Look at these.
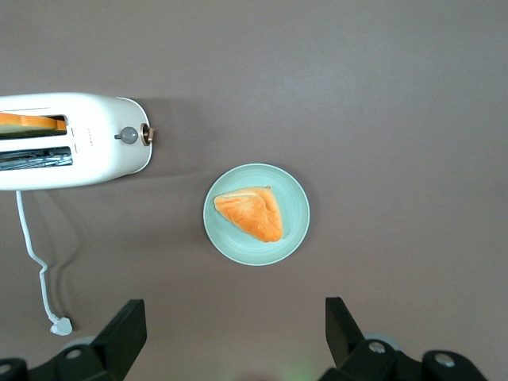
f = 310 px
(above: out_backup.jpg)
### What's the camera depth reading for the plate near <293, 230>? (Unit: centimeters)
59.2 cm

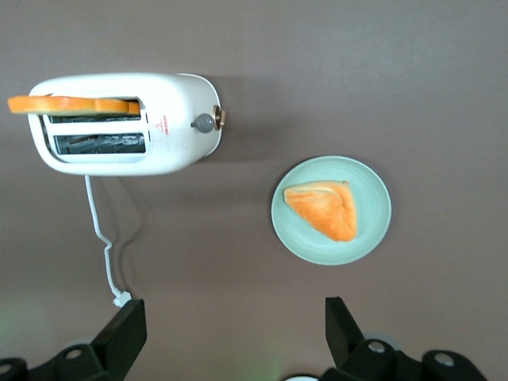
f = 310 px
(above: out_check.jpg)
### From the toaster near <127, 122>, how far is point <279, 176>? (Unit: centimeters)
25.9 cm

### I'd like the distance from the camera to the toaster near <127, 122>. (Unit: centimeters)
38.4 cm

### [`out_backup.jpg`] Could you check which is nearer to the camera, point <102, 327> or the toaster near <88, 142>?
the toaster near <88, 142>

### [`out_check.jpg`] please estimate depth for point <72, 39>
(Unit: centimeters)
51.5 cm

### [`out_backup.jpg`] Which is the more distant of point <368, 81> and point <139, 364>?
point <139, 364>

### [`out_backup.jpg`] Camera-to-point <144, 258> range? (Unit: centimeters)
61.5 cm

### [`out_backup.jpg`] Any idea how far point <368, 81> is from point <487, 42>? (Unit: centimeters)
21.4 cm

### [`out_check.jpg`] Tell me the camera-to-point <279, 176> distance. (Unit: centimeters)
53.6 cm

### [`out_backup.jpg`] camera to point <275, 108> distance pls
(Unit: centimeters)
55.6 cm

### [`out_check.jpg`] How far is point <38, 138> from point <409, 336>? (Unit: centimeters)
71.4 cm

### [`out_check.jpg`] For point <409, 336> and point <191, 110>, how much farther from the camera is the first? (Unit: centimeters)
21.3 cm

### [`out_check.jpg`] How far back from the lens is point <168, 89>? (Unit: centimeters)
36.3 cm

